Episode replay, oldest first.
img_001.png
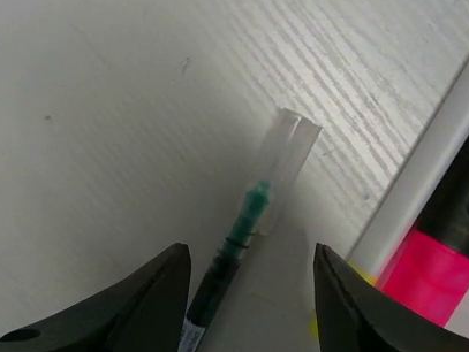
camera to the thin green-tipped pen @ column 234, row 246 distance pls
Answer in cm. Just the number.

15.9

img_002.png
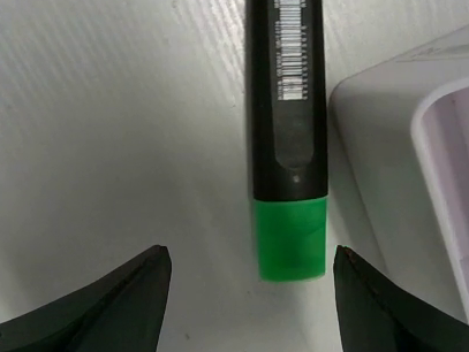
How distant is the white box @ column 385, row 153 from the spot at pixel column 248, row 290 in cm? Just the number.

8.7

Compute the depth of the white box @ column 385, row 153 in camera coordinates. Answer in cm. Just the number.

12.3

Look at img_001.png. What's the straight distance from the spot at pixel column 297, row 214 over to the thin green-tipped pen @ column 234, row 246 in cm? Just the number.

2.6

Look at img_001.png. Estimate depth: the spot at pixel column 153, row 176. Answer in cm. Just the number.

16.7

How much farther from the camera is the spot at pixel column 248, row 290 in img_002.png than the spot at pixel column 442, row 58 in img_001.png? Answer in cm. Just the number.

2.6

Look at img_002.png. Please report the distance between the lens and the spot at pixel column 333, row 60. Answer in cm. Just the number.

16.3

